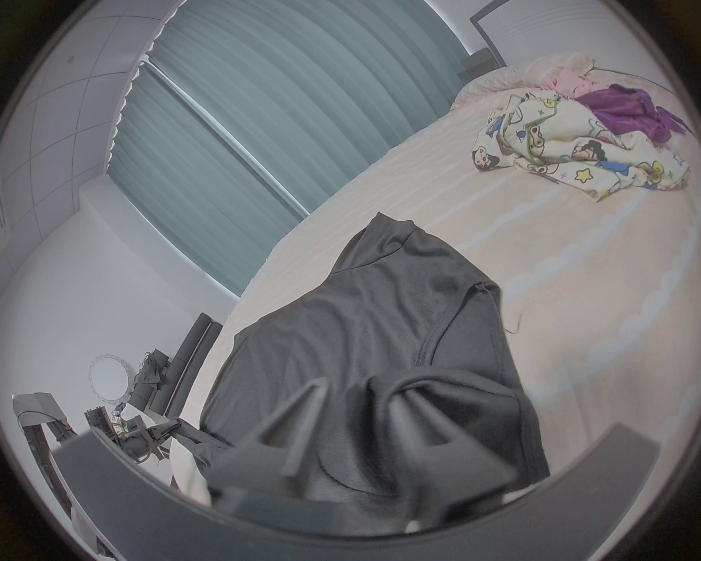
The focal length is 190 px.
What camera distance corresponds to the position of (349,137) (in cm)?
114.9

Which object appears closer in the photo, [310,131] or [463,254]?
[463,254]

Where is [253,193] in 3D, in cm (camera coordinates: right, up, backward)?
(-84.1, 75.5, -144.1)

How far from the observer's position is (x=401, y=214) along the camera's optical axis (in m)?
0.329

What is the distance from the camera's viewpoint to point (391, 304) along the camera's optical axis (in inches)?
7.83

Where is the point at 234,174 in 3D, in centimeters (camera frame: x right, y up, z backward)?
(-98.4, 90.6, -132.3)

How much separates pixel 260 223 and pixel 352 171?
3.170 feet

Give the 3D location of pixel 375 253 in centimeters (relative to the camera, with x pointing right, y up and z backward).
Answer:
(3.7, 3.9, -27.2)

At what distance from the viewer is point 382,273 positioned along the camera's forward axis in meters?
0.244

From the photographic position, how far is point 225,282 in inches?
85.44

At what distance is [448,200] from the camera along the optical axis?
25.6cm

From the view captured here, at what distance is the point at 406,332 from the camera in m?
0.163

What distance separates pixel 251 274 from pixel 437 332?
7.493 ft

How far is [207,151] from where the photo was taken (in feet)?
3.830

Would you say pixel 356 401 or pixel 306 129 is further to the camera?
pixel 306 129

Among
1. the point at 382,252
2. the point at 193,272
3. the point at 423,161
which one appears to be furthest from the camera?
the point at 193,272

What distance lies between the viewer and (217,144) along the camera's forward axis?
1141 millimetres

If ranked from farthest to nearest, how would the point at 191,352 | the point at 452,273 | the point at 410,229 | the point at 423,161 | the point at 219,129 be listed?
the point at 191,352 > the point at 219,129 > the point at 423,161 > the point at 410,229 > the point at 452,273

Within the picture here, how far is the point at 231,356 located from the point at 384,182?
0.674 m

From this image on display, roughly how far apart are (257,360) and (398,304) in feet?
0.970

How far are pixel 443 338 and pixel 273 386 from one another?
23.7 cm

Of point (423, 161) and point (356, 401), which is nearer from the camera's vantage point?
point (356, 401)

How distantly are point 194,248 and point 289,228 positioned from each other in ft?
4.240
